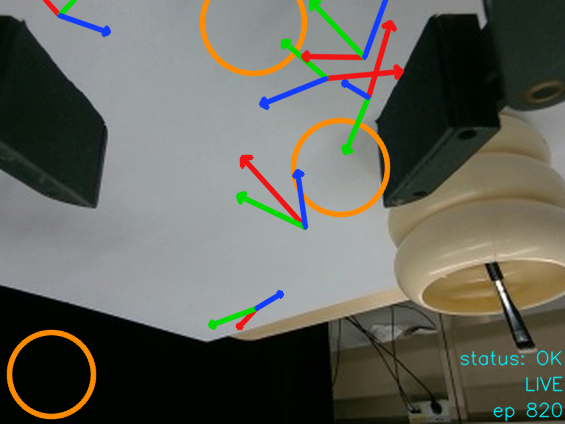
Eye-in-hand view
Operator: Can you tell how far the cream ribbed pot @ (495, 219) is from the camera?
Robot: The distance from the camera to the cream ribbed pot @ (495, 219) comes out to 19.4 centimetres.
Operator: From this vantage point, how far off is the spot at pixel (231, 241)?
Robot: In this image, the depth of the spot at pixel (231, 241) is roughly 38.4 centimetres.
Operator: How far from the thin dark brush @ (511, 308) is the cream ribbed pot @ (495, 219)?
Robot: The estimated distance from the thin dark brush @ (511, 308) to the cream ribbed pot @ (495, 219) is 8.2 centimetres.
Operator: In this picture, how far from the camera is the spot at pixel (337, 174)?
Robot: Along the camera's viewing axis, the spot at pixel (337, 174) is 29.6 centimetres out.
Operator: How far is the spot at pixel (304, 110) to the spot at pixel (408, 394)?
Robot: The spot at pixel (304, 110) and the spot at pixel (408, 394) are 157.1 centimetres apart.
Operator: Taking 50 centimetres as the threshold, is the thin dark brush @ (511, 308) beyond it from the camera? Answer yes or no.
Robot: no
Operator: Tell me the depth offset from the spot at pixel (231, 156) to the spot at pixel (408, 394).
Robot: Compared with the spot at pixel (231, 156), the spot at pixel (408, 394) is farther from the lens by 123.6 centimetres.
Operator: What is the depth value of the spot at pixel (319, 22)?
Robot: The distance from the camera to the spot at pixel (319, 22) is 19.7 centimetres.
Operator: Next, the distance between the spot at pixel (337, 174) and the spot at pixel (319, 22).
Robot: Taking depth into account, the spot at pixel (337, 174) and the spot at pixel (319, 22) are 12.3 centimetres apart.
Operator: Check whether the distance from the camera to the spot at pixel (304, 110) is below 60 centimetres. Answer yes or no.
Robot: yes
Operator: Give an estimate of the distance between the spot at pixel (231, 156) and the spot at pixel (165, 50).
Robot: The straight-line distance between the spot at pixel (231, 156) and the spot at pixel (165, 50) is 9.0 centimetres.
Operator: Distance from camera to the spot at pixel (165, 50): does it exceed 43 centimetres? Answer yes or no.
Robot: no
